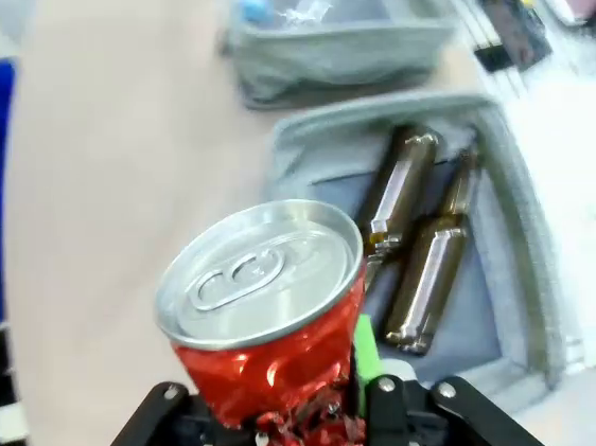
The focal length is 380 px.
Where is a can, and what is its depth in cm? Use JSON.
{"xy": [260, 298], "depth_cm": 8.4}
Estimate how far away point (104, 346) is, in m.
0.366
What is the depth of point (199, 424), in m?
0.102
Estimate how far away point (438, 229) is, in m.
0.294
